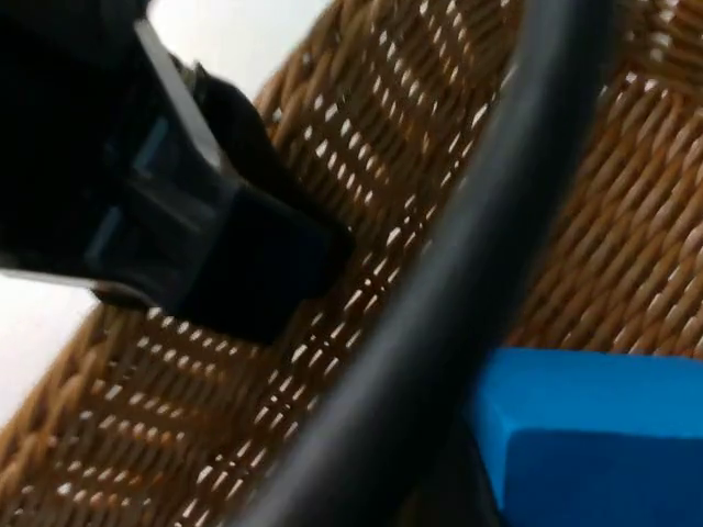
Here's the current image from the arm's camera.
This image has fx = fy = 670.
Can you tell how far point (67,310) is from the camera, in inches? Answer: 12.3
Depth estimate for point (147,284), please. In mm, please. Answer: 124
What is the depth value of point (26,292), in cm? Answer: 31.6
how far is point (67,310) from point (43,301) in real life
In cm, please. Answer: 1.3
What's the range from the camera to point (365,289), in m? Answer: 0.236
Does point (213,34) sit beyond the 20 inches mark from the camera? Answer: No.
